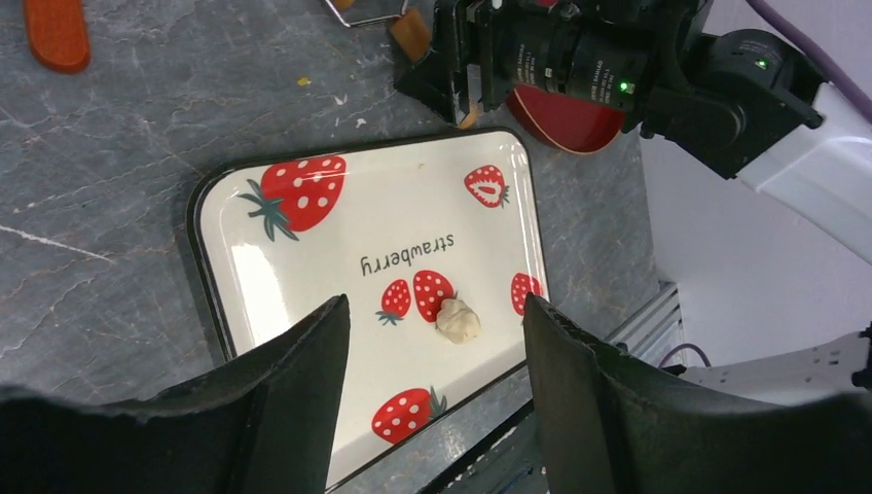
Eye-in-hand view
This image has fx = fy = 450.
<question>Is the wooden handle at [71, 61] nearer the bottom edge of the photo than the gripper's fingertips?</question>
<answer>No.</answer>
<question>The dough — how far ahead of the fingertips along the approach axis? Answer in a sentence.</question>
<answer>The forward distance from the fingertips along the gripper's pointing direction to the dough is 0.132 m.</answer>
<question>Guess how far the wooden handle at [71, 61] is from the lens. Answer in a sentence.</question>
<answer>The estimated depth of the wooden handle at [71, 61] from the camera is 0.245 m.</answer>
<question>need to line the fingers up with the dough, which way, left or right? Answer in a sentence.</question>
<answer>To center on the dough, the arm must translate right.</answer>
